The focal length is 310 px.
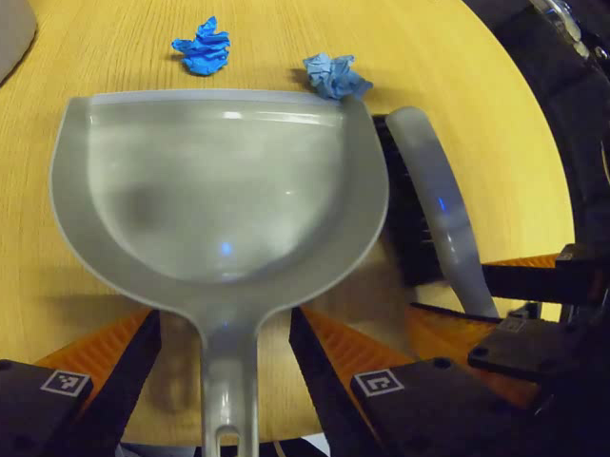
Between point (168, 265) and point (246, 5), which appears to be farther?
point (246, 5)

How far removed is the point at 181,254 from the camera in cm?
14.6

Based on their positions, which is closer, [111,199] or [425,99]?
[111,199]

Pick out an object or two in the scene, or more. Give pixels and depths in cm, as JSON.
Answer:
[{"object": "pale grey plastic dustpan", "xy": [222, 194], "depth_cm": 15.7}]

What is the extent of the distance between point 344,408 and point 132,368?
79mm

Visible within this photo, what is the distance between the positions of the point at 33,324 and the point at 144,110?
0.171m

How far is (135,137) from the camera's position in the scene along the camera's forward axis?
14.4 centimetres

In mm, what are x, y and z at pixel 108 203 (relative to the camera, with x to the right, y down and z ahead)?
(-103, -14, 136)

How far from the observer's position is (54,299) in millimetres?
135

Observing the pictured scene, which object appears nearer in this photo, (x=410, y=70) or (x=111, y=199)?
(x=111, y=199)

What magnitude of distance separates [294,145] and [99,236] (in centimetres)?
12.2

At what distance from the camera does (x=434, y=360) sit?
9.2 centimetres

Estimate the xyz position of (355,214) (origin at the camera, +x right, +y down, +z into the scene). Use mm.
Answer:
(27, -8, 162)

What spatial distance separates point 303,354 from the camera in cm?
12.7

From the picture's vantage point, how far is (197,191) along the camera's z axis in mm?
154

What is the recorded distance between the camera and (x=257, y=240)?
15.9 cm

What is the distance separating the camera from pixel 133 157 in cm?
14.3

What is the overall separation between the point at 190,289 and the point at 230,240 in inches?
1.41
